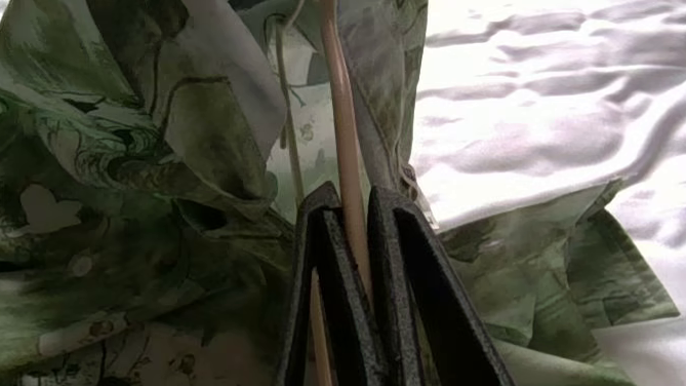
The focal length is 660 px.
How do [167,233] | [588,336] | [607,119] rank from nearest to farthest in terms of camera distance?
[588,336], [167,233], [607,119]

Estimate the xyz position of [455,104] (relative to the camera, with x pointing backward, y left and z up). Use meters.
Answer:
(-0.455, -0.075, 0.059)

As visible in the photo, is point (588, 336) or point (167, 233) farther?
point (167, 233)

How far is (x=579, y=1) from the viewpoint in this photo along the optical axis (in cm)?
51.7

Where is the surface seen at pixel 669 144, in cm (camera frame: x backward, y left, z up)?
(-42.8, -20.5, 3.0)

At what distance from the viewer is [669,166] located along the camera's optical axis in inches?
16.41

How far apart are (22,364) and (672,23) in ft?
1.585

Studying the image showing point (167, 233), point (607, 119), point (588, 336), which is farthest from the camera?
point (607, 119)

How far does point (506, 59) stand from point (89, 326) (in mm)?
332

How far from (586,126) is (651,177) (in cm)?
5.3

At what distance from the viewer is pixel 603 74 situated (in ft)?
1.542

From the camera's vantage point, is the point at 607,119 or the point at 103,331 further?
the point at 607,119

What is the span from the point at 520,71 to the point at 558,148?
0.073 metres

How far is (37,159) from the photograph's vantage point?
0.393 meters

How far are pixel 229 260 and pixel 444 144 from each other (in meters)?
0.164

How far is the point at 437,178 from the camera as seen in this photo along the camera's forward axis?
1.354ft

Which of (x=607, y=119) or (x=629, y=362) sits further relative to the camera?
(x=607, y=119)

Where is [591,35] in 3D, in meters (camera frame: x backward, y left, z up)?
(-0.494, -0.179, 0.113)

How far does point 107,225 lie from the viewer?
370 mm

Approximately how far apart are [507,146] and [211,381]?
0.236 meters

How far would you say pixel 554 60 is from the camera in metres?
0.480

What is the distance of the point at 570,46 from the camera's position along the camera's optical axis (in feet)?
1.599

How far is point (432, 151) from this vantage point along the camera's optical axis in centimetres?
42.7
